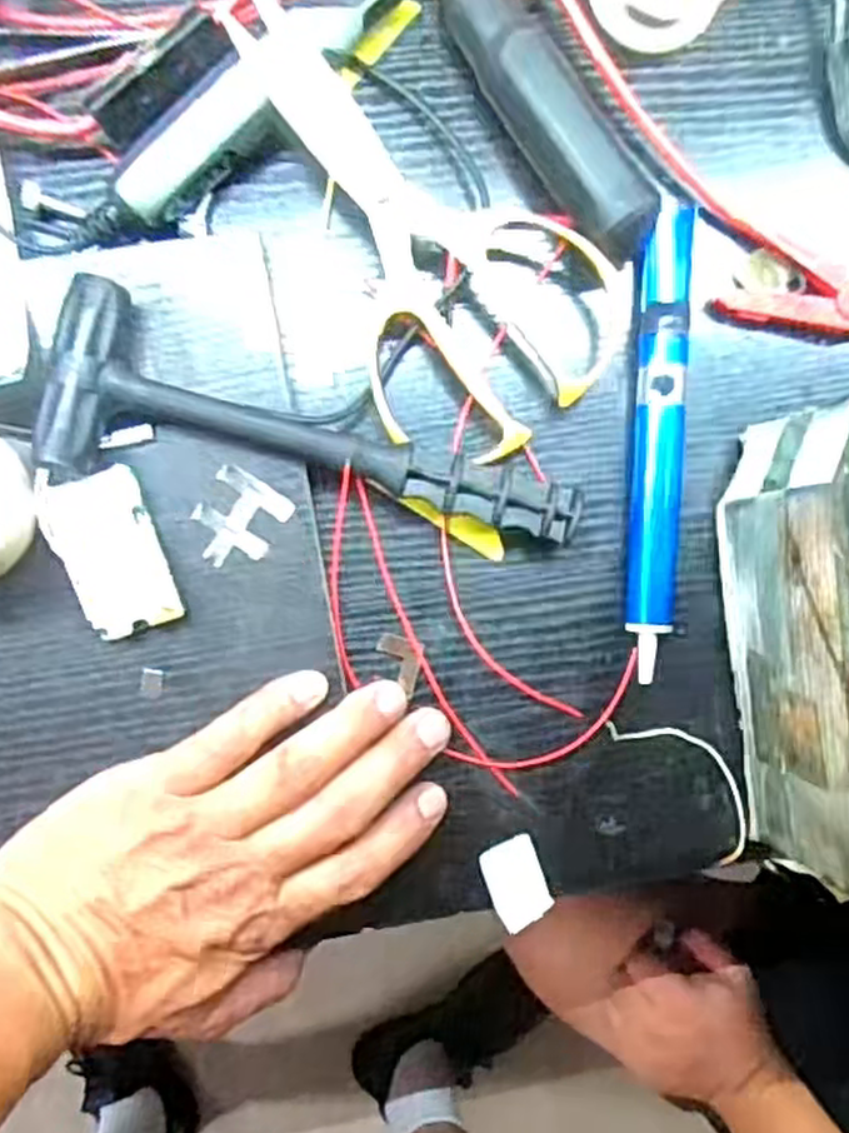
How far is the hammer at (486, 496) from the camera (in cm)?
35.1
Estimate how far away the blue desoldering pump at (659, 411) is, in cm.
38.2
